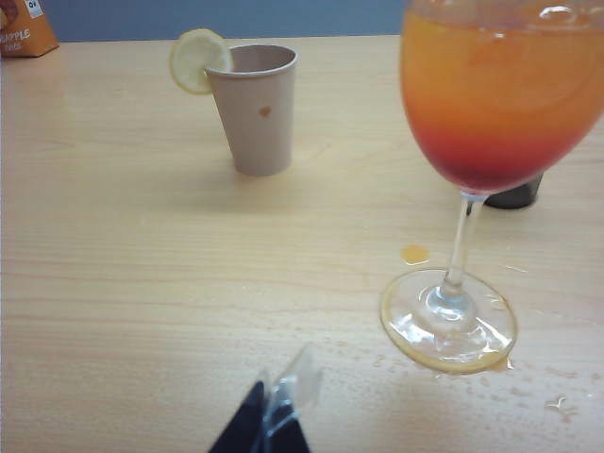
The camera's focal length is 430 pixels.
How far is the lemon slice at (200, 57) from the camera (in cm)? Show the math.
Actual size ~ 4.8 cm
Edges: (177, 83), (220, 36)
Apparent size = sqrt((220 - 177)**2 + (83 - 36)**2) = 64 px
Depth = focal length * actual size / apparent size = 430 * 4.8 / 64 = 32.2 cm
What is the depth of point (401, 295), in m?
0.265
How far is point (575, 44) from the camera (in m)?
0.123
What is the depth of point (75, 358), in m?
0.243
